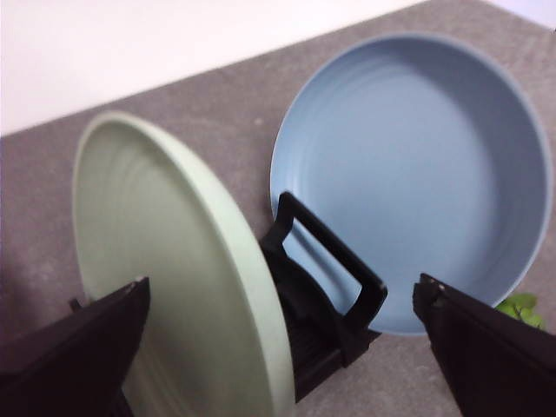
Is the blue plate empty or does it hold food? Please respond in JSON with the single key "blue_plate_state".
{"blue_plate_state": "empty"}
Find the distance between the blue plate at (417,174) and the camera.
It's about 0.271 m away.
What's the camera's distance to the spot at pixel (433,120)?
I'd say 0.263 m.
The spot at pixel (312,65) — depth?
0.591 m from the camera.
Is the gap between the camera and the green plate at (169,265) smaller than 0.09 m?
No.
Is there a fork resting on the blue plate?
No, there is no fork resting on the blue plate.
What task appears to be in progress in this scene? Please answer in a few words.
Placing plates in a rack
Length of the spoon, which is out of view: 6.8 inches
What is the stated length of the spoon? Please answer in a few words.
6.8 inches
